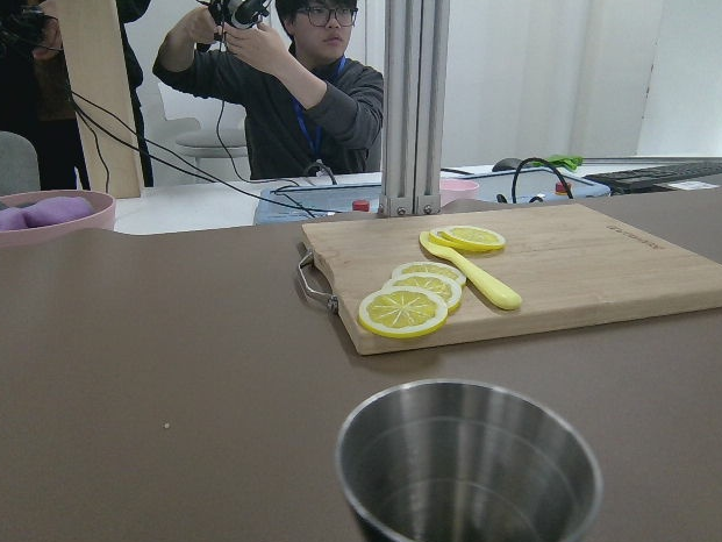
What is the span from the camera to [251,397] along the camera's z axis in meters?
0.310

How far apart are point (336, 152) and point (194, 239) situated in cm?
92.8

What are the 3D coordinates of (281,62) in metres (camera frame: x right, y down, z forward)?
(-0.159, -0.419, 1.088)

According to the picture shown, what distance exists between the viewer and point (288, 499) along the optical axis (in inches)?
9.42

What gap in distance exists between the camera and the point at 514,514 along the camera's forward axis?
0.113m

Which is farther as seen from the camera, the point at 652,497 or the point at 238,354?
the point at 238,354

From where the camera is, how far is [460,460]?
0.118m

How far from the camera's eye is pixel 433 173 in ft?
2.002

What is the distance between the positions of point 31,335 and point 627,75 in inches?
95.73

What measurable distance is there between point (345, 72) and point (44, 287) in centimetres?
104.2

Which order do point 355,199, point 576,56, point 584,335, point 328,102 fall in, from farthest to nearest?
point 576,56, point 328,102, point 355,199, point 584,335

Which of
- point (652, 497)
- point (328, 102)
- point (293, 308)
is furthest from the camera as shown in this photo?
point (328, 102)

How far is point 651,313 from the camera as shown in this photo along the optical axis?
39.9cm

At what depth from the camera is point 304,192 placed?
103.6 cm

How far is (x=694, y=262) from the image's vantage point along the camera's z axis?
45.8cm

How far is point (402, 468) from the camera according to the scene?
0.388ft

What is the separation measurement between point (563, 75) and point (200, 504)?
2.690 metres

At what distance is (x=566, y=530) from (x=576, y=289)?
0.338 m

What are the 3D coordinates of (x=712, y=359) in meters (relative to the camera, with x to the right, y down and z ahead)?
(0.227, 0.058, 0.347)

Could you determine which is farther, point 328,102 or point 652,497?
point 328,102

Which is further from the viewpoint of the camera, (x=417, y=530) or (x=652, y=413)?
(x=652, y=413)

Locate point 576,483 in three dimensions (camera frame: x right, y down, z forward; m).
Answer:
(0.040, 0.040, 0.100)

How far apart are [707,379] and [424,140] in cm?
36.7
